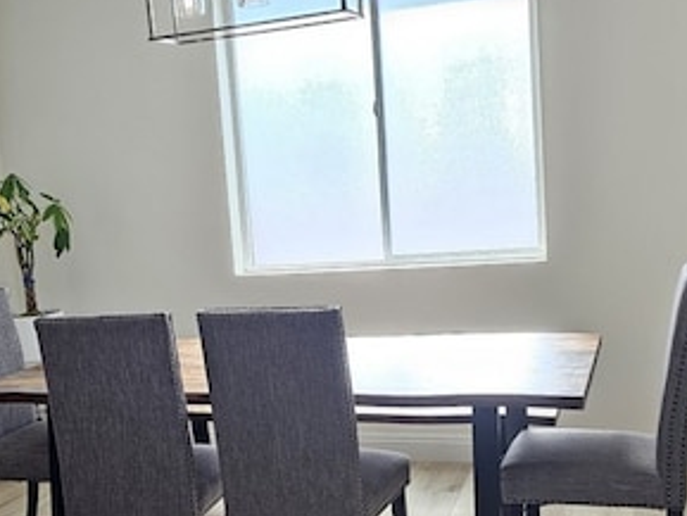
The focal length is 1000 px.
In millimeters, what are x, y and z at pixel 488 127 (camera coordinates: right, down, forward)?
(608, -551, 4386)

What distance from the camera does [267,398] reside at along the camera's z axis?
262 centimetres

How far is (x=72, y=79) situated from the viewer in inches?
189

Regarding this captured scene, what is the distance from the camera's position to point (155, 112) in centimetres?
470

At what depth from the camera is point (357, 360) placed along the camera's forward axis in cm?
329

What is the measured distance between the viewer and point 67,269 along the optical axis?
4877mm

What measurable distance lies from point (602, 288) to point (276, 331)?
6.80ft

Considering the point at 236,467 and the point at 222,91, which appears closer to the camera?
the point at 236,467

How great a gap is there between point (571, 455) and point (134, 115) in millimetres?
2780

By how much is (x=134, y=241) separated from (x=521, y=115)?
189cm

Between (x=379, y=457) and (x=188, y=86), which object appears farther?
(x=188, y=86)

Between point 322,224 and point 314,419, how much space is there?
2.12 meters

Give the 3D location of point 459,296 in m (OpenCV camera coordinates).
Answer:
(0.49, 0.17, 4.37)

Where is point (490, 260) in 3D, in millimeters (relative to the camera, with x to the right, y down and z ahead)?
(629, 16, 4412)

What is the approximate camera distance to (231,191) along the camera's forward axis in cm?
468

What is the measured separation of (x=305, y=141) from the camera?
4630mm

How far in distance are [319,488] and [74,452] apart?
75 centimetres

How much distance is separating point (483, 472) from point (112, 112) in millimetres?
2821

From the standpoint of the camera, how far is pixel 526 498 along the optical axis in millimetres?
2767

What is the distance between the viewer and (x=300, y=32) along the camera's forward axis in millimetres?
4534

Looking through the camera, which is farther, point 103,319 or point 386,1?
point 386,1
